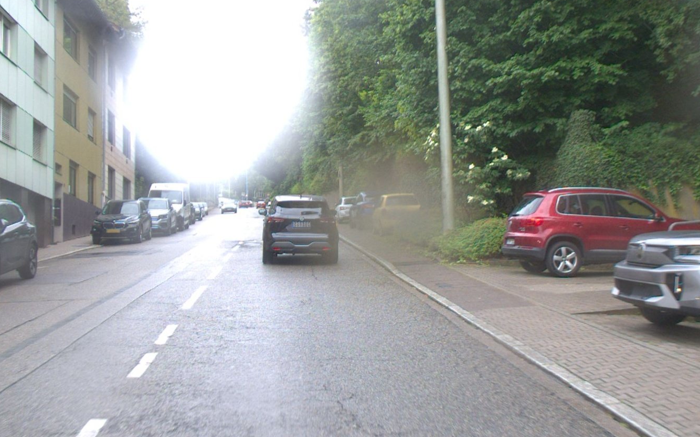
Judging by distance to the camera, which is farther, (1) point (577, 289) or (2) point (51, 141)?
(2) point (51, 141)

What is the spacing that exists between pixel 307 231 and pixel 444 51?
575cm

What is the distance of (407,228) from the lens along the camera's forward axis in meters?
26.0

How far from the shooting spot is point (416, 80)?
72.9 feet

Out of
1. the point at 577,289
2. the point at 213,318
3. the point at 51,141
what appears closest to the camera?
the point at 213,318

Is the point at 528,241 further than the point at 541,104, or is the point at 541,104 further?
the point at 541,104

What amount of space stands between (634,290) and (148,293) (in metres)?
8.39

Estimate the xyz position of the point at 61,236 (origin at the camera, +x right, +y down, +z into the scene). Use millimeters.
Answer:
(-11245, 658, 33206)

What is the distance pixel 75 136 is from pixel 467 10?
790 inches

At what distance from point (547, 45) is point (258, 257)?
30.1 feet

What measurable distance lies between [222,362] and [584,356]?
3492 mm

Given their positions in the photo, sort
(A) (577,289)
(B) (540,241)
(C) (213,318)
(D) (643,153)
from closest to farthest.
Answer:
1. (C) (213,318)
2. (A) (577,289)
3. (B) (540,241)
4. (D) (643,153)

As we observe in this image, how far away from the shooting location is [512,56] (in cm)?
2129

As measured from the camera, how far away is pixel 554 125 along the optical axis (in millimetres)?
20192

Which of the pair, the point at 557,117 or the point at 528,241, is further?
the point at 557,117

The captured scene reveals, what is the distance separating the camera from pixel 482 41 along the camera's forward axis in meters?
24.0

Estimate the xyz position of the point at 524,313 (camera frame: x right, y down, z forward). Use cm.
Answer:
(235, 121, 1141)

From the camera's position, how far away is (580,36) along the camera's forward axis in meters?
21.2

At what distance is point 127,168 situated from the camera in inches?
1855

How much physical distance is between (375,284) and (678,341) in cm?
762

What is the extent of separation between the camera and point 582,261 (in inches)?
641

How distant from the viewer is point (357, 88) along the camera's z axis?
49.3 meters

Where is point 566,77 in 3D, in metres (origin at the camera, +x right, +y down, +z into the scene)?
(5.12, -3.17, 19.89)
